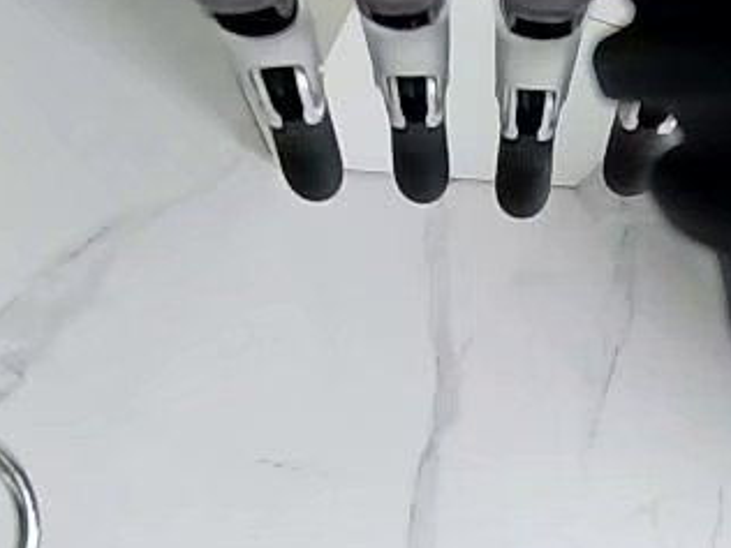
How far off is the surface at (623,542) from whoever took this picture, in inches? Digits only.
40.2

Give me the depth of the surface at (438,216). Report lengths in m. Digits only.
1.274

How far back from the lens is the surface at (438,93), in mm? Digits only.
172

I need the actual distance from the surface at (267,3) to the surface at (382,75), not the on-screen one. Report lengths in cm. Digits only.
3.9

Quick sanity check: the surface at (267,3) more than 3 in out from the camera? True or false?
true

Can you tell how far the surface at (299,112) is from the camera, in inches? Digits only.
6.6

